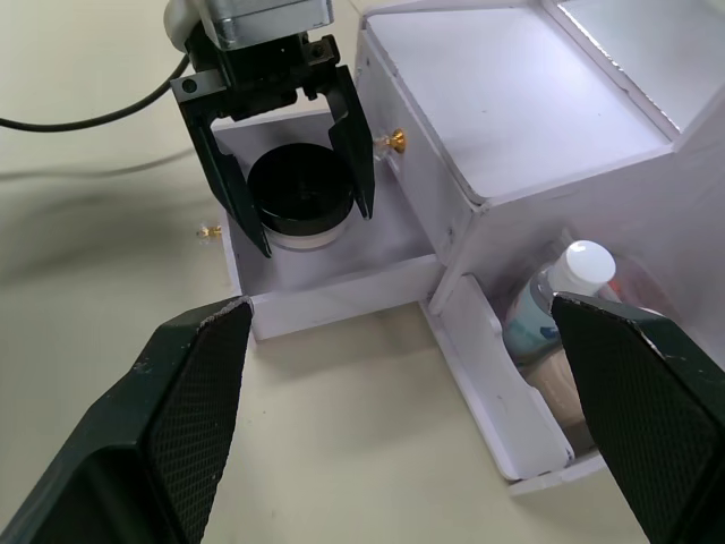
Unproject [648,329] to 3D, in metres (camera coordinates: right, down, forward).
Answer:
(0.047, 0.010, 0.074)

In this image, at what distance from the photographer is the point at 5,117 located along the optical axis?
0.354 meters

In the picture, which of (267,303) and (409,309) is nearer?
(267,303)

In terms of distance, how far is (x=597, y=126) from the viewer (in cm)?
24.1

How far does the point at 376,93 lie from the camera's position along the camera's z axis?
0.275 m

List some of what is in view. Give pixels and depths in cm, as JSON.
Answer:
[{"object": "drawer floor", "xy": [374, 255], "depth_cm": 31.3}]

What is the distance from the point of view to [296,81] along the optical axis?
0.741 feet

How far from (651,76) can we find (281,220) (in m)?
0.237

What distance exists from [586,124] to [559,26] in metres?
0.098

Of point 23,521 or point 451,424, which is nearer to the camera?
point 23,521

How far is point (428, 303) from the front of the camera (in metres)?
0.295

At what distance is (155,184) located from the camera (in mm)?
336

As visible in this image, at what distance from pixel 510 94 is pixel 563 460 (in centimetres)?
19.1

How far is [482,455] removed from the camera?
26.2 cm

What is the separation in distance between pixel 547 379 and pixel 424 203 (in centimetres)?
11.3

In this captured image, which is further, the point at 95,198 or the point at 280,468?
the point at 95,198

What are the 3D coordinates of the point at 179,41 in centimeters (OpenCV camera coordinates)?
(-8.9, -10.8, 21.1)

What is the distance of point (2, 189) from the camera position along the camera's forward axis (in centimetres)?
32.0
